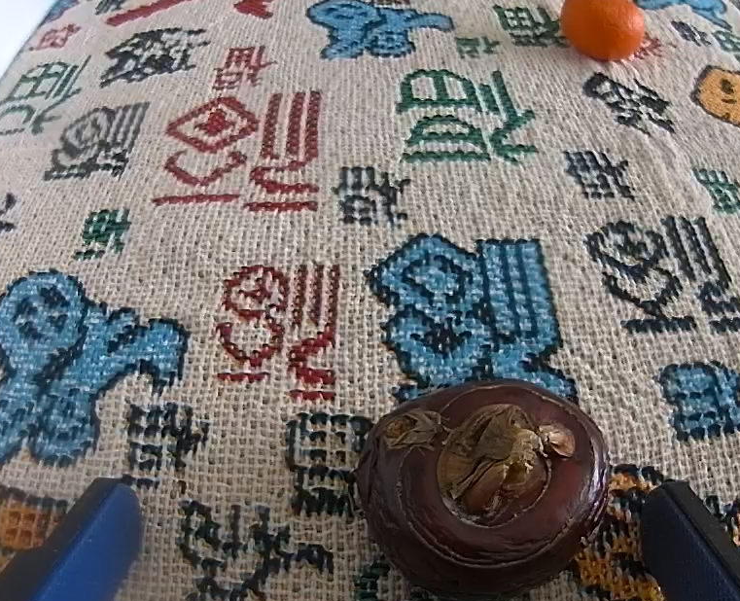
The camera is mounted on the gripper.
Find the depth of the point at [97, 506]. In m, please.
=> 0.093 metres
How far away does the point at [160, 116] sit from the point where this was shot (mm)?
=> 192 millimetres
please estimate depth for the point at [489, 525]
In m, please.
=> 0.087 metres
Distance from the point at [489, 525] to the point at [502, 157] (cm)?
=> 11.7 centimetres
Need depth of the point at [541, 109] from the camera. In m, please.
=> 0.189 metres
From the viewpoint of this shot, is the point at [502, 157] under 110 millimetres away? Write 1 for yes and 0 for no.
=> 0
